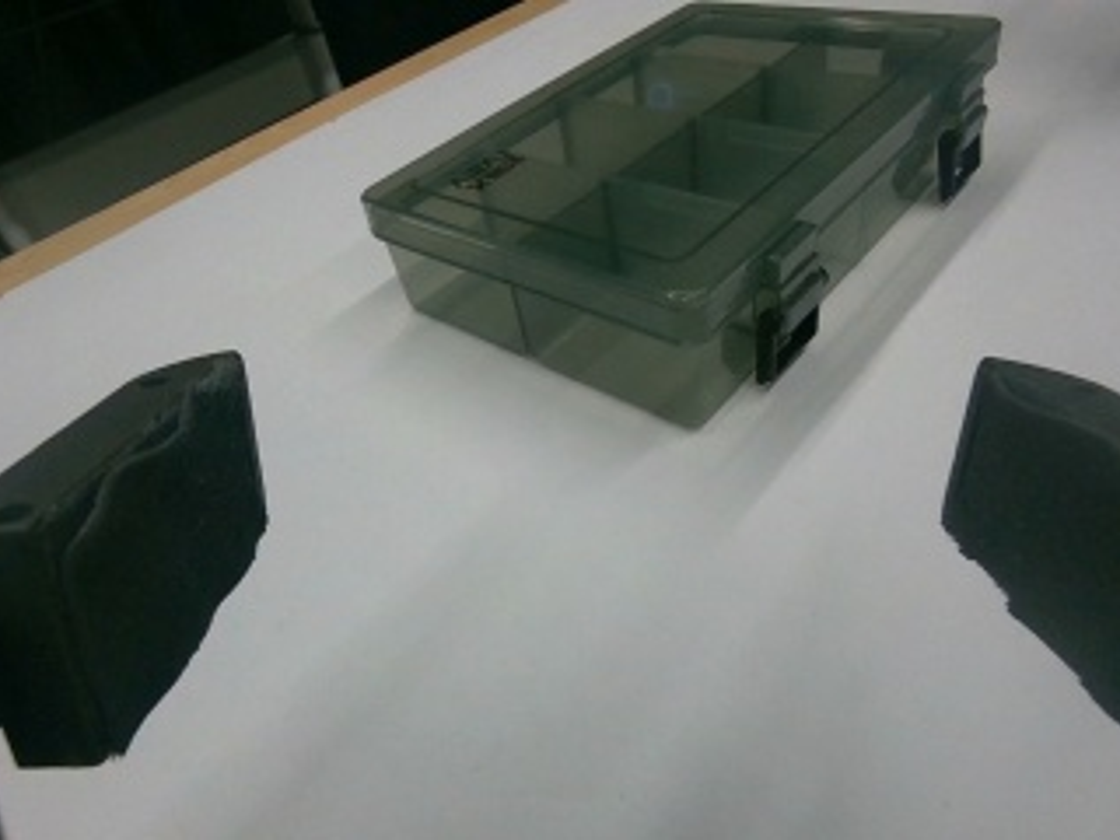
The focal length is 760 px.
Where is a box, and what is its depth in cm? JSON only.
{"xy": [635, 225], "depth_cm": 22.8}
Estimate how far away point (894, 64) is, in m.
0.281
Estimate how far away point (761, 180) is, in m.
0.259
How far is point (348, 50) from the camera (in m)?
1.761
